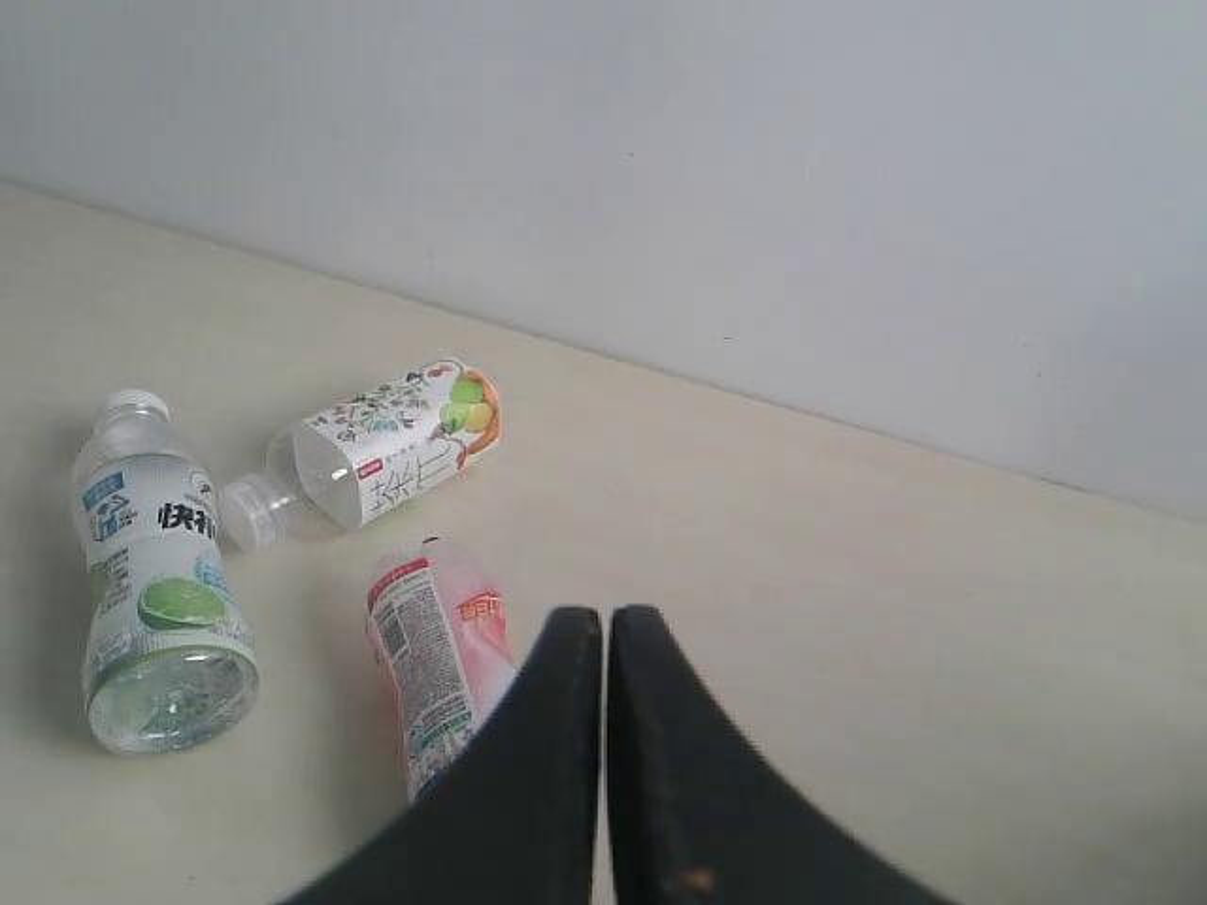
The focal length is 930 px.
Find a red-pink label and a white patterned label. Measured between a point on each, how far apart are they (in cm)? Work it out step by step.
Red-pink label: at (430, 657), depth ≈ 41.2 cm
White patterned label: at (387, 451), depth ≈ 53.1 cm
Difference in the image plane ≈ 9.8 cm
Depth difference = 53.1 - 41.2 = 11.9 cm
Distance = √(difference in the image plane² + depth difference²) = √(9.8² + 11.9²) = 15.4 cm
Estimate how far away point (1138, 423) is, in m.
0.621
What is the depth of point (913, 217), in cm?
58.6
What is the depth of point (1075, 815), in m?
0.457
